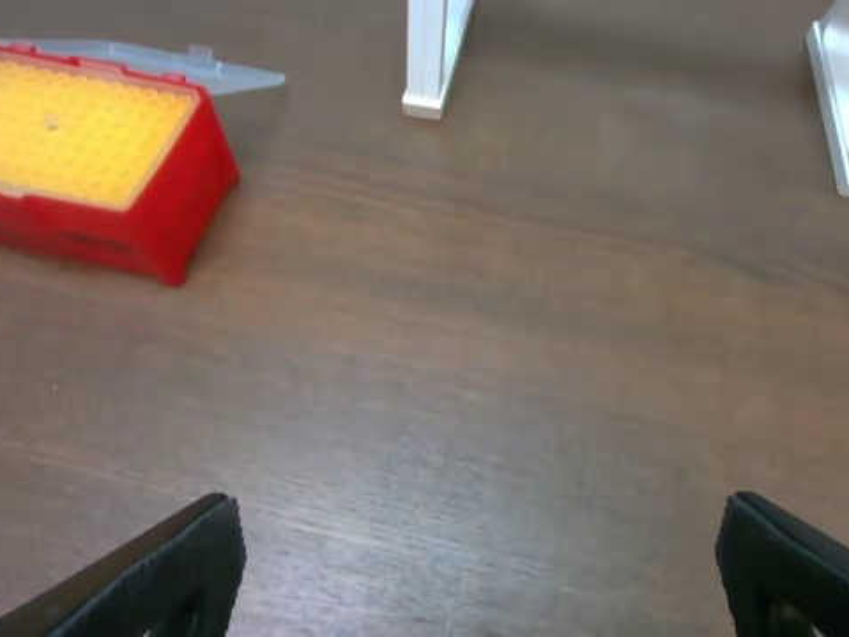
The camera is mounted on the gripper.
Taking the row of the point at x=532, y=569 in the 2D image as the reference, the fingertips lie above it.
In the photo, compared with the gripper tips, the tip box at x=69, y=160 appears higher.
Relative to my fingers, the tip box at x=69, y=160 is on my left.
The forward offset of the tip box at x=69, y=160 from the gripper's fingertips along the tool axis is 7.4 inches.
